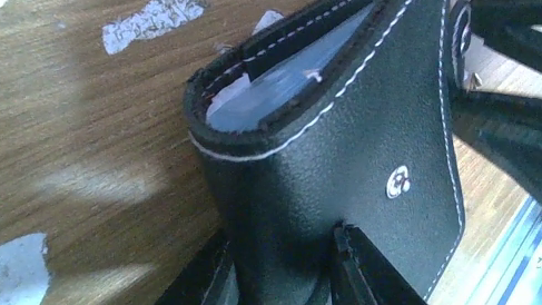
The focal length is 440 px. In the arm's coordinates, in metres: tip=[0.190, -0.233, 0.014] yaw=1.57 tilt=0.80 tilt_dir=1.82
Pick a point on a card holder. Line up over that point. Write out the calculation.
Card holder: pixel (340, 147)
Where the gripper would land: (285, 252)
Gap right in the image ~ 0.002 m
Gap up in the image ~ 0.028 m
Image right, in the arm's axes = (cos(yaw), sin(yaw)) = (cos(1.57), sin(1.57)) = (0.001, 1.000)
Image up, in the arm's axes = (-sin(yaw), cos(yaw)) = (-1.000, 0.001)
Move = gap right * image right + gap up * image up = 0.002 * (0.001, 1.000) + 0.028 * (-1.000, 0.001) = (-0.028, 0.002) m
Target = tip + move = (0.190, -0.233) + (-0.028, 0.002) = (0.162, -0.231) m
Length of the move = sqrt((-0.028)**2 + 0.002**2) = 0.028 m
Lined up to begin with (within 0.02 m)? 0.028 >= 0.02, so no
